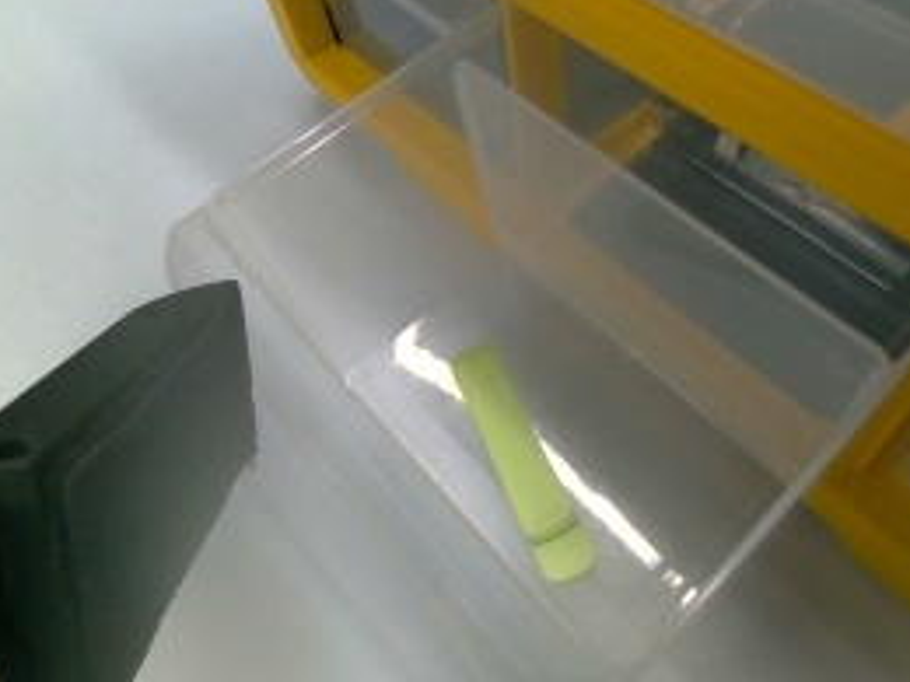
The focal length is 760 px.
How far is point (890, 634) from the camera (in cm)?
18.6
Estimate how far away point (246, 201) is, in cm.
15.5
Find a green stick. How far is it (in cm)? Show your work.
Position in the image: (523, 463)
Edges: (469, 347), (576, 579)
Size in pixels = √((576 - 469)² + (579 - 347)²) = 255 px
Physical size ≈ 6.4 cm
Depth = focal length × physical size / size in pixels = 760 × 6.4 / 255 = 19.1 cm
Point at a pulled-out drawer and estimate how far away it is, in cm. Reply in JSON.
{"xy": [491, 540], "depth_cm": 20.7}
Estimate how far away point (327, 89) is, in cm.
29.2
